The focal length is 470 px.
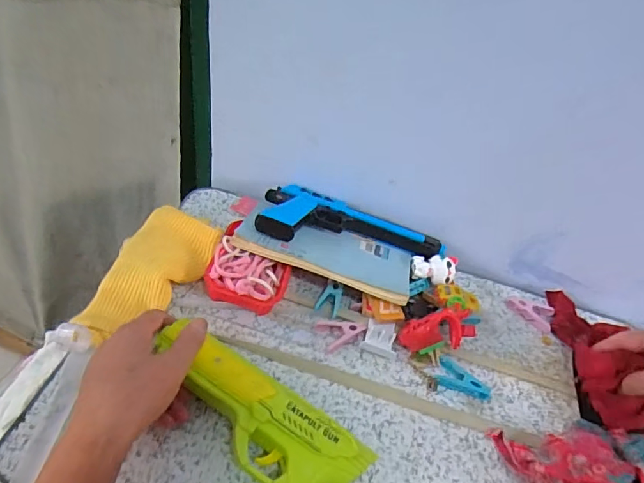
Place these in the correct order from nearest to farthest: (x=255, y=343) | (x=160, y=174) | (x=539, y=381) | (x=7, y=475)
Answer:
1. (x=7, y=475)
2. (x=255, y=343)
3. (x=539, y=381)
4. (x=160, y=174)

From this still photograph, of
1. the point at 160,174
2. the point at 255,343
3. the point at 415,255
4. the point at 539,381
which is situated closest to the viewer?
the point at 255,343

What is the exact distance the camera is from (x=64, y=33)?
507 millimetres

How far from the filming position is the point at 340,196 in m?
0.59

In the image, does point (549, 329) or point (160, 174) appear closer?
point (549, 329)

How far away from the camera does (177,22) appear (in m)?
0.51

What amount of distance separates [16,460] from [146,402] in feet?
0.42

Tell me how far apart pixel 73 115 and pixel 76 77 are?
56mm

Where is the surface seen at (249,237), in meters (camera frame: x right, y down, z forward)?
(-0.080, -0.004, 0.511)

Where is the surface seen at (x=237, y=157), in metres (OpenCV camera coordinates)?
(-0.108, -0.107, 0.594)

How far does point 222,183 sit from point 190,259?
15.8cm

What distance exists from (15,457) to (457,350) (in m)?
0.42

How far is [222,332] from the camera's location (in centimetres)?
46.9

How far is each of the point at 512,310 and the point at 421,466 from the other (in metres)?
0.24

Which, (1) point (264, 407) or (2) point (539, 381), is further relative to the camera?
(2) point (539, 381)

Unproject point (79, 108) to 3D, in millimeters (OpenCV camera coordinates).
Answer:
(-310, -170, 581)

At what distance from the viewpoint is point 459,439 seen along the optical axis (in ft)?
1.48

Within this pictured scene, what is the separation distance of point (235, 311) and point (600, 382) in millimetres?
369

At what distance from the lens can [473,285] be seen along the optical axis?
23.65 inches

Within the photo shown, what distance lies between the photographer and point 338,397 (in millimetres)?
450

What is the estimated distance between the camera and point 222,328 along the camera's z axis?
471 mm

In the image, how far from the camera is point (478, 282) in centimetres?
60.7

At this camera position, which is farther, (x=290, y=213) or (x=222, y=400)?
(x=290, y=213)
